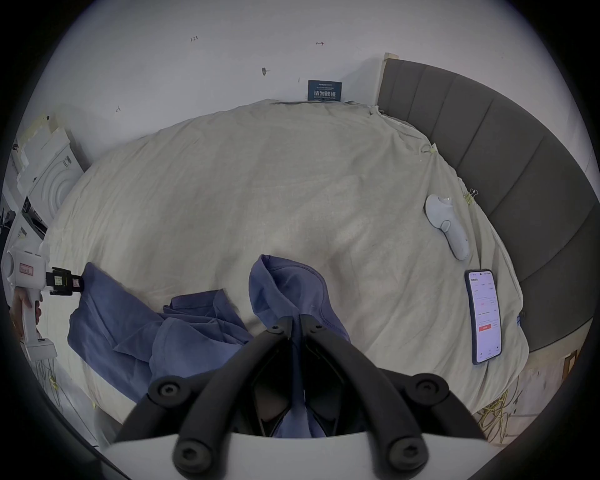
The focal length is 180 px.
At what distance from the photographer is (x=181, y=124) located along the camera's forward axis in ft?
2.020

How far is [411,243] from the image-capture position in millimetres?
245

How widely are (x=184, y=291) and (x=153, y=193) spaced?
27.8cm

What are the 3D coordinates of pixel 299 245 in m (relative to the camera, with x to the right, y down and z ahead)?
(-0.001, 0.007, 0.246)

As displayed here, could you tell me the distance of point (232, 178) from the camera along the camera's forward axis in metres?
0.326

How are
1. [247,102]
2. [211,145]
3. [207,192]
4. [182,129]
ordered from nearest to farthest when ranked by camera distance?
[207,192] → [211,145] → [182,129] → [247,102]

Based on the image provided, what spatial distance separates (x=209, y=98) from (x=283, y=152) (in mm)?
761

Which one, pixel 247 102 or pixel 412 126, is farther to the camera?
pixel 247 102

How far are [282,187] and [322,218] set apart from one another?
0.322ft

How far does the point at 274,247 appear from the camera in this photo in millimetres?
245

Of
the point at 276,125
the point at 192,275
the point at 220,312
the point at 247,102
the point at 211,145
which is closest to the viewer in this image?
the point at 220,312

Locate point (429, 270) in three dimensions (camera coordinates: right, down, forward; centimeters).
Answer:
(19.7, 4.6, 22.3)

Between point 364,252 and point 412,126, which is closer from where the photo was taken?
point 364,252

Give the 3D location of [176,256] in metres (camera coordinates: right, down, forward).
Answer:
(-0.195, 0.026, 0.236)

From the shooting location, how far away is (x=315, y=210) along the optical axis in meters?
0.277

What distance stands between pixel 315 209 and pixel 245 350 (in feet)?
0.776

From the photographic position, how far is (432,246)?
24.4 cm

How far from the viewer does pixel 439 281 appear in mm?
213

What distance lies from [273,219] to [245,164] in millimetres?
173

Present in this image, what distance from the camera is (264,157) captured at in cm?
36.2

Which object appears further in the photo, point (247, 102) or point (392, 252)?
point (247, 102)

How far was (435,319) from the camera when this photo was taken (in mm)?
185

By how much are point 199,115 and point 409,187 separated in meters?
1.062
